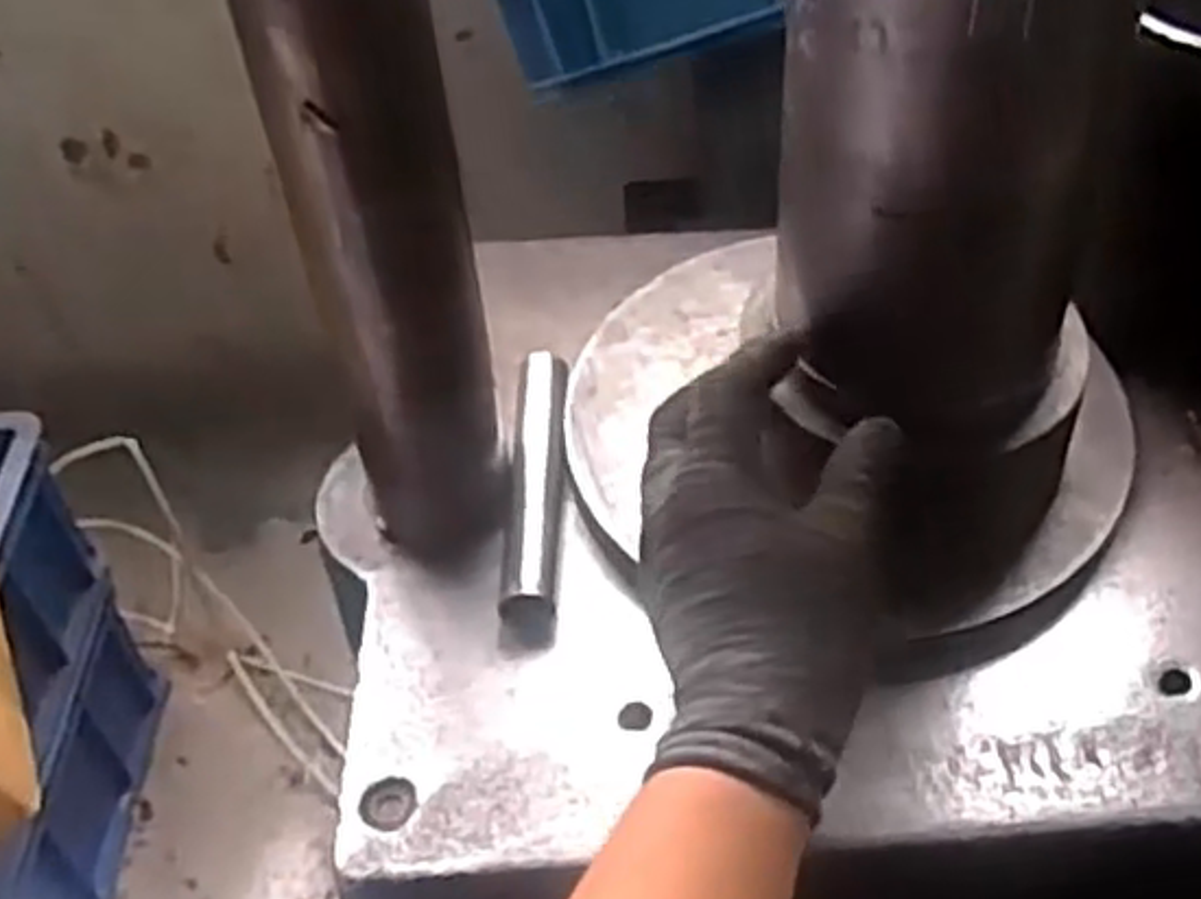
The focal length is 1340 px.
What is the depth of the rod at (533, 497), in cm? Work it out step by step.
Edges: (549, 351), (523, 645)
True size ~ 13.7 cm
Size in the image = sqrt((549 - 523)**2 + (645 - 351)**2) = 295 px
Distance from the camera = focal length * true size / size in the image = 1340 * 13.7 / 295 = 62.2 cm
